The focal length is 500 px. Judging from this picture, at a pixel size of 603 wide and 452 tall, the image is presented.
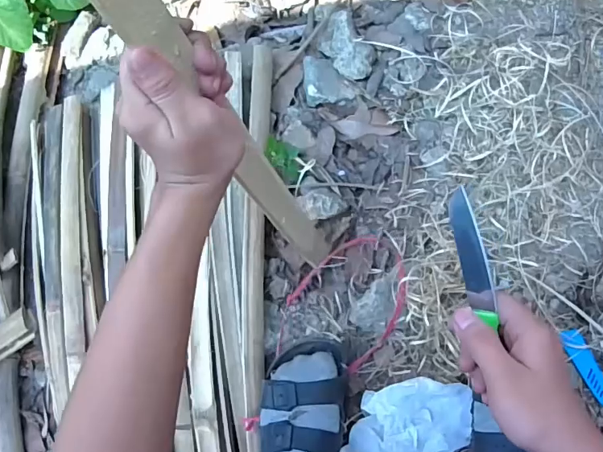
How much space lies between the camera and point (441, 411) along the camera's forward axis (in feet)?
1.72

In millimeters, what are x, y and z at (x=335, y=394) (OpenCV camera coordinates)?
(36, 189, 534)

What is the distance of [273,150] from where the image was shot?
0.67m

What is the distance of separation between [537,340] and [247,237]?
0.43 metres

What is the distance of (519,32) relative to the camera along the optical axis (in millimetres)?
619

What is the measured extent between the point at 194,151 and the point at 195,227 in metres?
0.05

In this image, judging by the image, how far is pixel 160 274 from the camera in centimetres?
29.4

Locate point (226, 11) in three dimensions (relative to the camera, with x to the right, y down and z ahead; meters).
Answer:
(-0.142, -0.391, 0.836)

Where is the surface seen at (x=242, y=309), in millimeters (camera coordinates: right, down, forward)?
(-76, 105, 624)

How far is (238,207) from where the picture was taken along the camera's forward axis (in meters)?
0.65

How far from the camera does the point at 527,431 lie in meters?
0.26

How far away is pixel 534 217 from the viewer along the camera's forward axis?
1.834 ft

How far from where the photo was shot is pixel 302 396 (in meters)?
0.52

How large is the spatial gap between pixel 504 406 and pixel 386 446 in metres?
0.29

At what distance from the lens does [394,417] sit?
0.52 metres

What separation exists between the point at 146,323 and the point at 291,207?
0.26 meters
